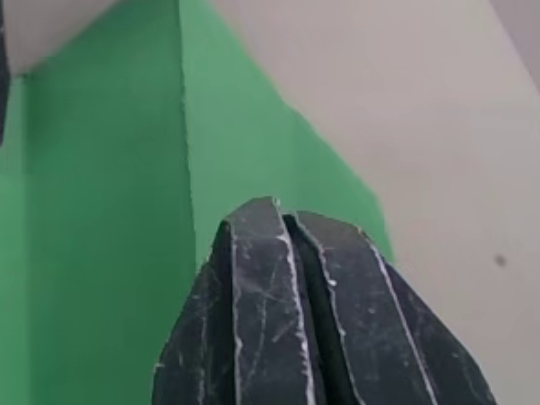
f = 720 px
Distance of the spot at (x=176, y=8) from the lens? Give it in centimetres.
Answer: 21.6 cm
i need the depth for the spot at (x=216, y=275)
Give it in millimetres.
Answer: 75 mm
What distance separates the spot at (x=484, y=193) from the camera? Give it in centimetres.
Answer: 26.7 cm
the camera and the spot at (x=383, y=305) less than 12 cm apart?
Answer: yep
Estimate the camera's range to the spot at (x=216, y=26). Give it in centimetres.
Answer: 22.8 cm
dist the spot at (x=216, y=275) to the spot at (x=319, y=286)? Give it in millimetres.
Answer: 11 mm
